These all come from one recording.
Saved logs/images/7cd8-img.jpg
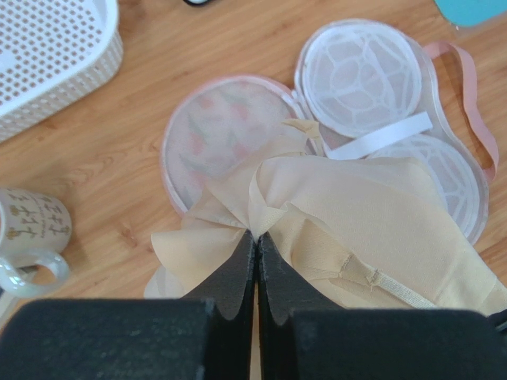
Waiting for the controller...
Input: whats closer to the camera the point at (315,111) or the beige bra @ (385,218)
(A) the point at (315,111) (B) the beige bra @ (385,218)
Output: (B)
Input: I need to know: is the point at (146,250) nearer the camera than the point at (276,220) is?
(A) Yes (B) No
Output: (B)
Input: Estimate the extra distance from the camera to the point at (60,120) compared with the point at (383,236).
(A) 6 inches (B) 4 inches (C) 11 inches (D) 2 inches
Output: (C)
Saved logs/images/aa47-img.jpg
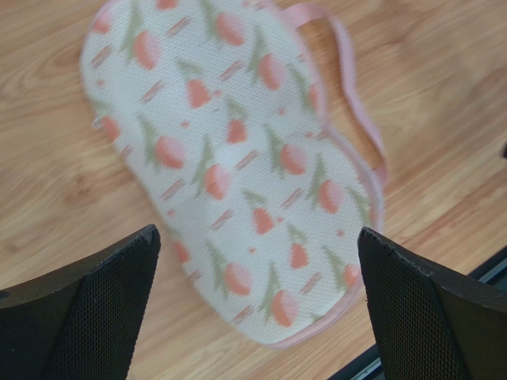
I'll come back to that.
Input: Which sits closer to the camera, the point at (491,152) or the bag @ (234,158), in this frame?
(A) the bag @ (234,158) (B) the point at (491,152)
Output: (A)
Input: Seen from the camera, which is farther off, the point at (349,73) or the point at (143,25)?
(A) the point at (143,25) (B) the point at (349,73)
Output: (B)
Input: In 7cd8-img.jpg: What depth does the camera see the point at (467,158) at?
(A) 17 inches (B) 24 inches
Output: (A)
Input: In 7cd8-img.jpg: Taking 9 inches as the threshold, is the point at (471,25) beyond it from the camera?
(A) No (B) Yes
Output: (B)
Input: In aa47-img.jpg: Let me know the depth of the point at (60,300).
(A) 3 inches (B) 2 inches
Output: (A)
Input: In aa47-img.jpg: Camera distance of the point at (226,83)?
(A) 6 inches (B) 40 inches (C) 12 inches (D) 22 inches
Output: (C)
